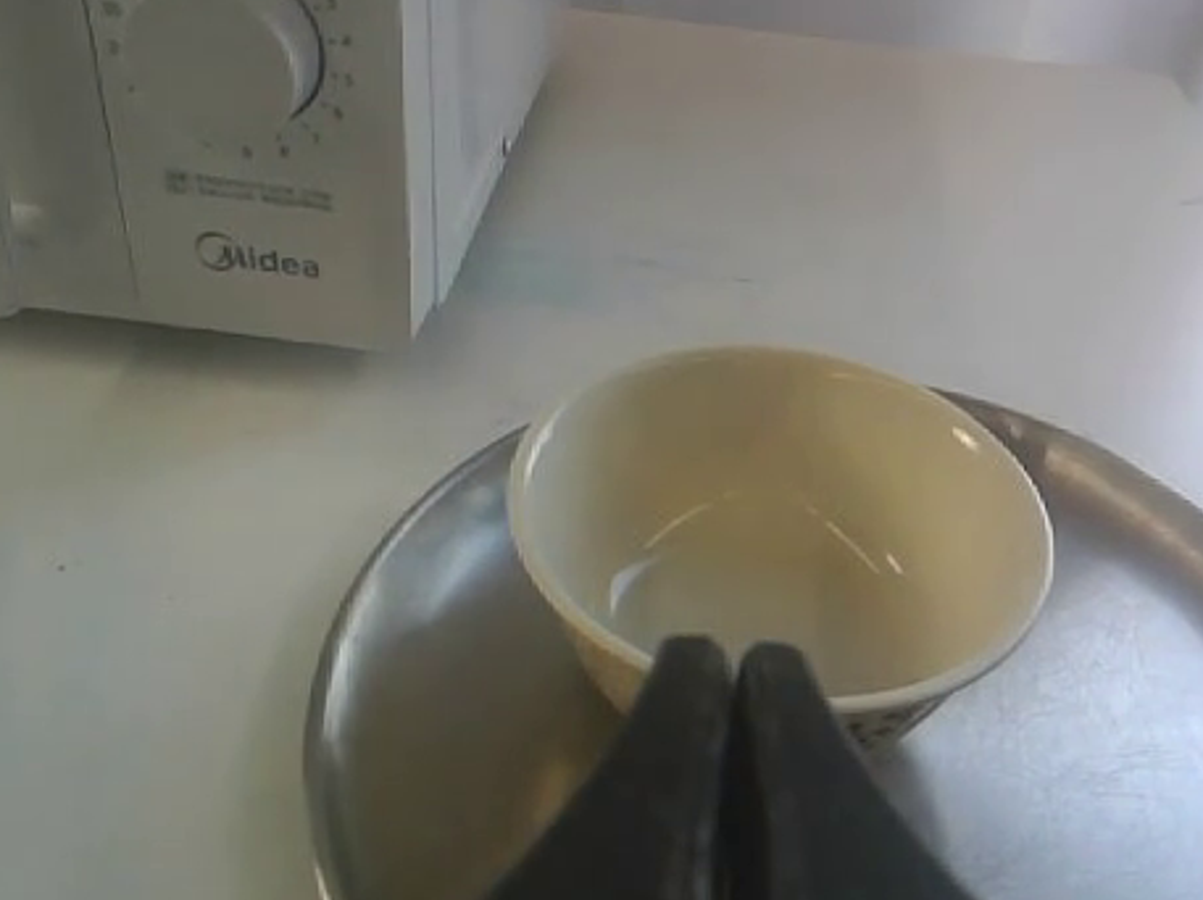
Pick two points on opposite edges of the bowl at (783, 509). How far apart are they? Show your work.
Physical size ≈ 13.0 cm
Edges: (510, 522), (1052, 540)
Size in the image = √((1052 − 510)² + (540 − 522)²) = 542 px
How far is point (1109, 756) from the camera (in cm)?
33.2
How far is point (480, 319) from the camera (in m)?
0.47
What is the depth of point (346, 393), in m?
0.42
